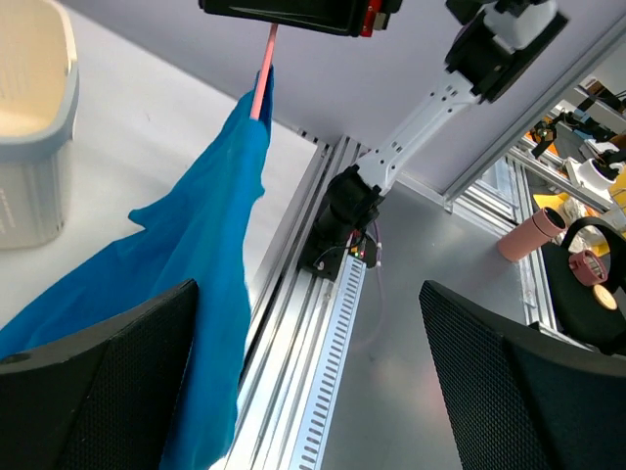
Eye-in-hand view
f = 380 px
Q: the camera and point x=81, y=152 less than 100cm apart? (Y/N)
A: Y
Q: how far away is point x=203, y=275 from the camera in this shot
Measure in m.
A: 0.143m
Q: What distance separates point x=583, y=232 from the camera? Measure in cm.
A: 186.4cm
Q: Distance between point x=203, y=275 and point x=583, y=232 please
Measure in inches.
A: 86.6in
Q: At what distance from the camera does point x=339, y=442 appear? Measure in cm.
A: 49.1cm
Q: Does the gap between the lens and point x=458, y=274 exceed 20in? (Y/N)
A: Y
